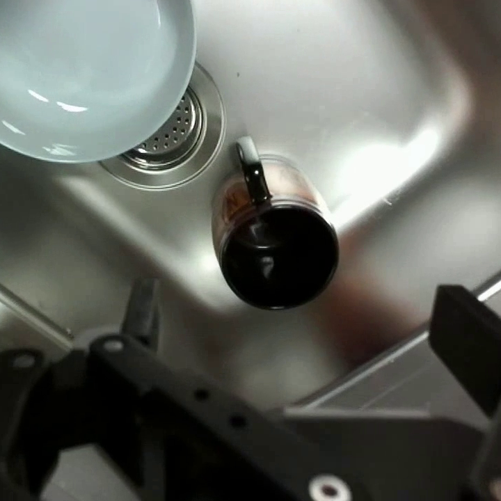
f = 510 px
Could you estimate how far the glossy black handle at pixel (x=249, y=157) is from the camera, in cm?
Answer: Maybe 42.3 centimeters.
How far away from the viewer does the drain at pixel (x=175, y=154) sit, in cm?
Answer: It's about 43.9 centimeters away.
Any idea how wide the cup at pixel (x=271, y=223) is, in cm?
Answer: I'd put it at 9.0 centimeters.
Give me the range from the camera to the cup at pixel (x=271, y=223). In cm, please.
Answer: The depth is 38.8 centimeters.
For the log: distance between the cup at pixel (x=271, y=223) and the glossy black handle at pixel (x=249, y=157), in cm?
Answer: ~6.8 centimeters
